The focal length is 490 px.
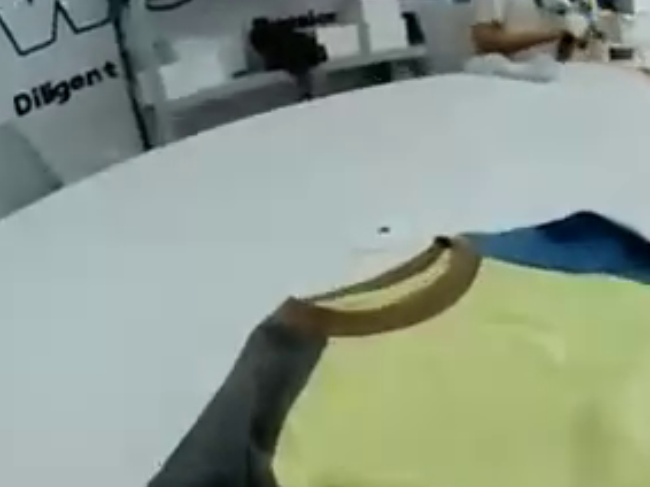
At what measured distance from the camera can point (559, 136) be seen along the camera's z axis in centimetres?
58.5

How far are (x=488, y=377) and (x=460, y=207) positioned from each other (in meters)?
0.214

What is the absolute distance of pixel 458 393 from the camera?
0.216 m

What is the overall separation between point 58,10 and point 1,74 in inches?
15.64

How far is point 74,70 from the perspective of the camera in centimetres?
204.9

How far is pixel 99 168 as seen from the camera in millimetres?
2222

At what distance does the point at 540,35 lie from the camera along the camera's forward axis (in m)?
1.370

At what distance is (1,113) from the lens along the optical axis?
188.4 centimetres

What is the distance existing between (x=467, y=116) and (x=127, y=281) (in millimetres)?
546

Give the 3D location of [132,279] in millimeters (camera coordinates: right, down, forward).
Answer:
(-164, 24, 394)

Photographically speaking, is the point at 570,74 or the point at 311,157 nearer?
the point at 311,157

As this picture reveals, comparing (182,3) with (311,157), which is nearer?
(311,157)

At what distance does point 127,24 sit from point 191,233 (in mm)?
2075

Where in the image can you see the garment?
(577,426)

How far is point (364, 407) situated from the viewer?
218 mm

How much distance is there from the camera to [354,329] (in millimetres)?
271

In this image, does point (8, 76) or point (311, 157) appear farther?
point (8, 76)

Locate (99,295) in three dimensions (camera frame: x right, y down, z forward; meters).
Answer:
(-0.190, 0.035, 0.380)
